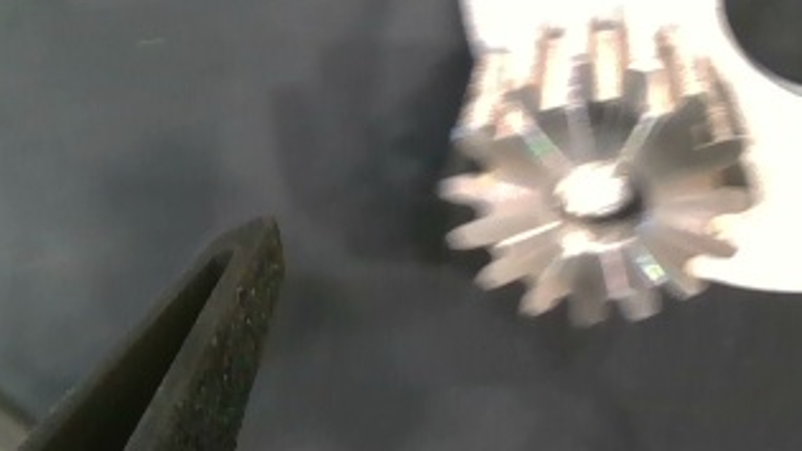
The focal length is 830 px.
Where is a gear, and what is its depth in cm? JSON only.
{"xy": [599, 133], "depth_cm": 11.5}
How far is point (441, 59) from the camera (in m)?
0.167
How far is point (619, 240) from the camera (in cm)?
12.8
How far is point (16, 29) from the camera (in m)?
0.171
